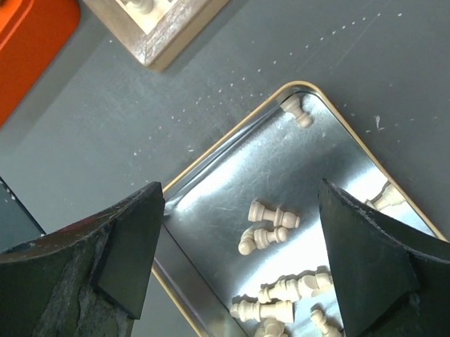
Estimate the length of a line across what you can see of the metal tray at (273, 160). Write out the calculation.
Actual size ≈ 19.0 cm
Opposite edges: (183, 313), (371, 155)
Size in the image = √((371 − 183)² + (313 − 155)²) = 246 px
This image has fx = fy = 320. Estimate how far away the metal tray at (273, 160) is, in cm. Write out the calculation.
Distance = focal length × actual size ÷ size in the image = 320 × 19.0 ÷ 246 = 24.7 cm
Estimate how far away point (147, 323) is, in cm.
30.2
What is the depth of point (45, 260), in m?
0.063
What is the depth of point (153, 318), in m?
0.300
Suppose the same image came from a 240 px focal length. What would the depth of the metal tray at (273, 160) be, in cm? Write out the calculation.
Distance = focal length × actual size ÷ size in the image = 240 × 19.0 ÷ 246 = 18.5 cm
